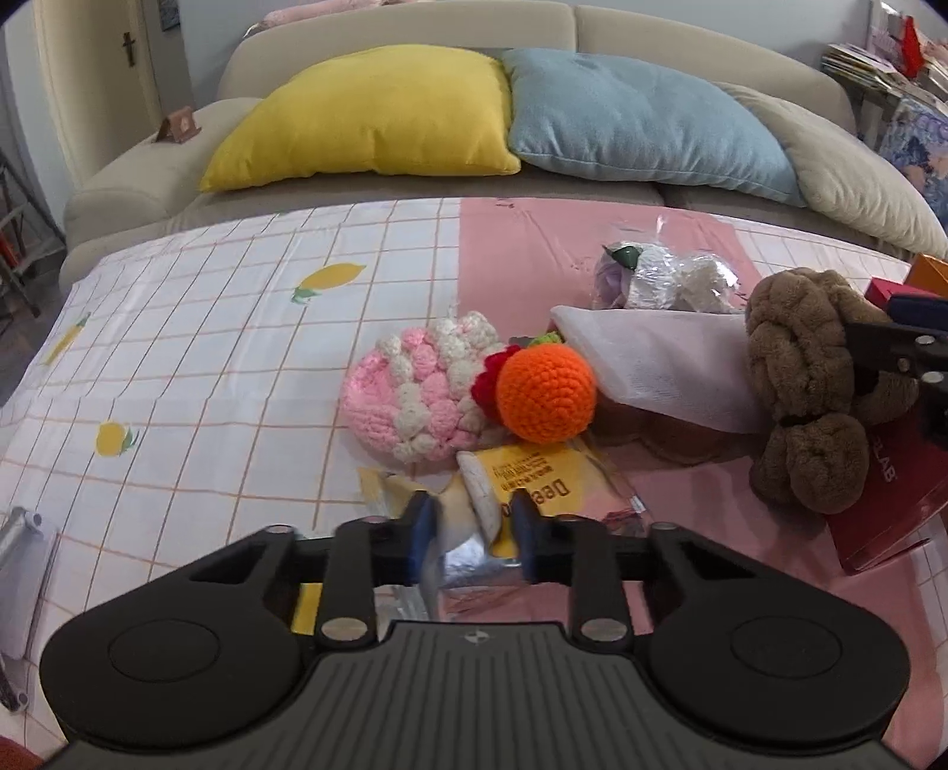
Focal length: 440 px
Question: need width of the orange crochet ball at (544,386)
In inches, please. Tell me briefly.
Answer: I'd say 1.6 inches.

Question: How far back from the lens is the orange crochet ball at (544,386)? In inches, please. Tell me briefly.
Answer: 6.8 inches.

